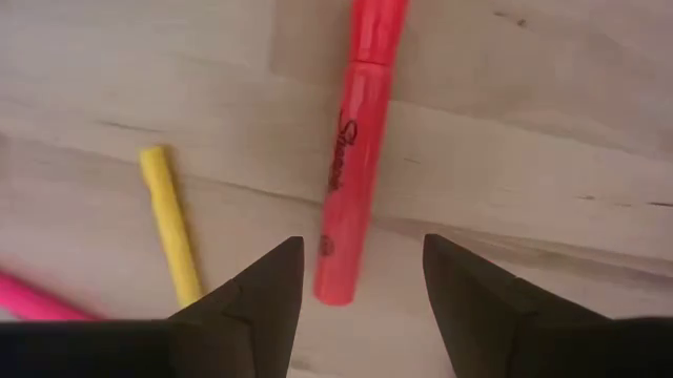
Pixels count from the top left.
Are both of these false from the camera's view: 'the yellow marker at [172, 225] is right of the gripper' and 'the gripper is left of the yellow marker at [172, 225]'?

yes

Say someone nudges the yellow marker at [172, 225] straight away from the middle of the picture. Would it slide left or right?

left

